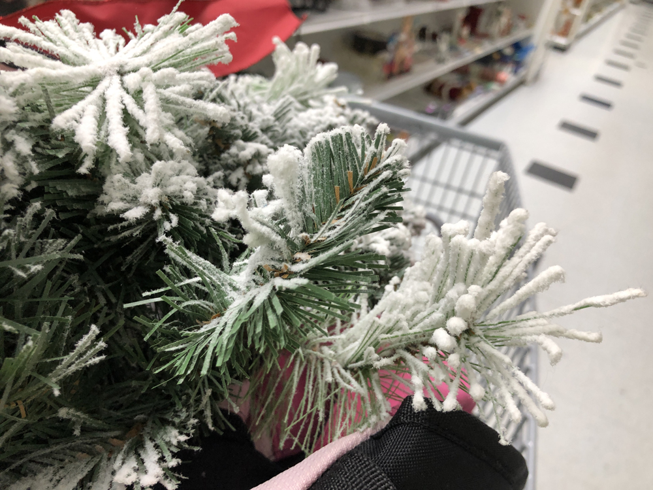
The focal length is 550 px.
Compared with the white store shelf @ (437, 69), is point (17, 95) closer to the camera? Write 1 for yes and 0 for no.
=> 1
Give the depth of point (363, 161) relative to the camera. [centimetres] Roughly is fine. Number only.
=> 67
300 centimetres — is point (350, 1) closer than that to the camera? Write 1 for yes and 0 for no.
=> 1
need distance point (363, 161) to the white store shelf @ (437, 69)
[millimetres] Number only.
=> 1869
